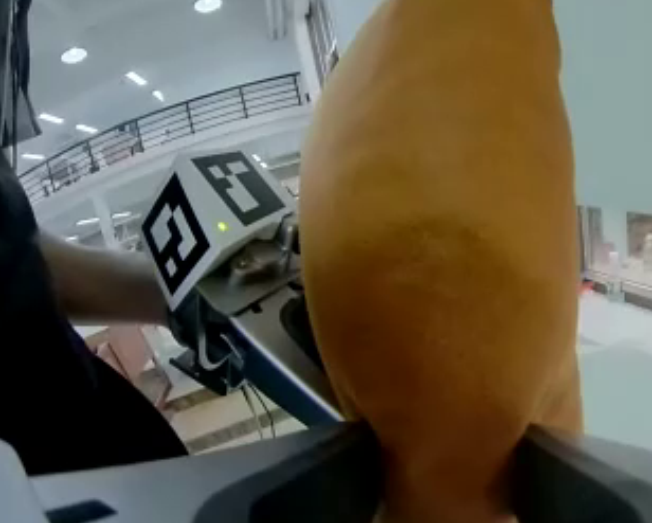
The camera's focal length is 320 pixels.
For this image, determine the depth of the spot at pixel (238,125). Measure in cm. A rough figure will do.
702

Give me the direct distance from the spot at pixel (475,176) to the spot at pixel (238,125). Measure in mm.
7764

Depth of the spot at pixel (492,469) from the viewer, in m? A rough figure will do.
0.09

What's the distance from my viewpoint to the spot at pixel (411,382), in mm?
95

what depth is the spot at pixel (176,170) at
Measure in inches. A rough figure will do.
8

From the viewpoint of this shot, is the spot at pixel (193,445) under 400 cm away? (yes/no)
Yes

